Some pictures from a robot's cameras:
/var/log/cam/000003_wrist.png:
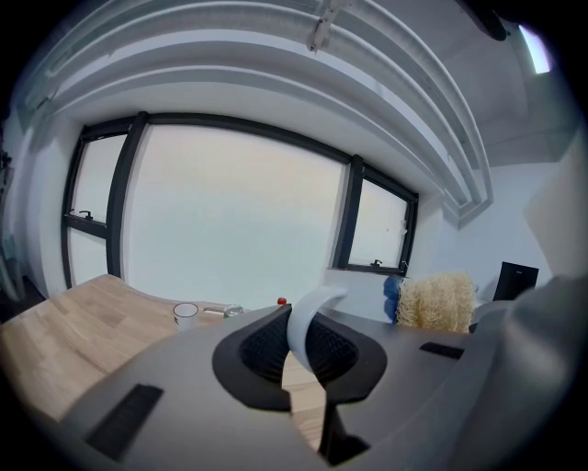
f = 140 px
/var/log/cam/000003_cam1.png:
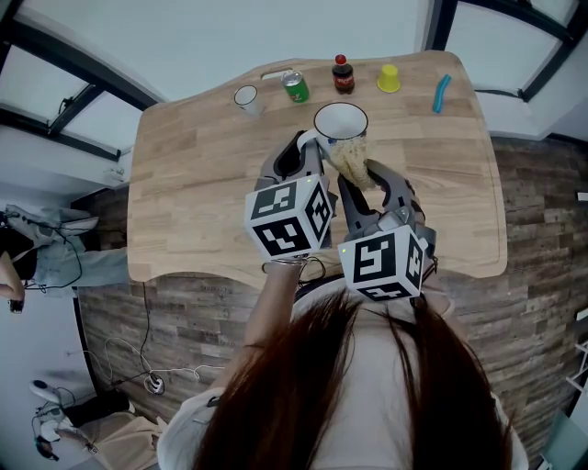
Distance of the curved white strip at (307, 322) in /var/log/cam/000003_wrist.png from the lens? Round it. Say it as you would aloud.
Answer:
Seven centimetres
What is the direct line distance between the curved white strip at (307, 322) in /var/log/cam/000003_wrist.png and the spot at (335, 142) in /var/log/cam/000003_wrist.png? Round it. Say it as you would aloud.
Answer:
One hundred twelve centimetres
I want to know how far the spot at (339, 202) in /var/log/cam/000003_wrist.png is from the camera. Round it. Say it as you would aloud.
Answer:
One hundred four centimetres
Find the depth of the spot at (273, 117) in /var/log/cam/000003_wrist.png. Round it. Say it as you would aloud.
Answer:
Seventy centimetres
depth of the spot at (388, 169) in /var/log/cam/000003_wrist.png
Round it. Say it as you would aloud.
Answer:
Ninety-nine centimetres
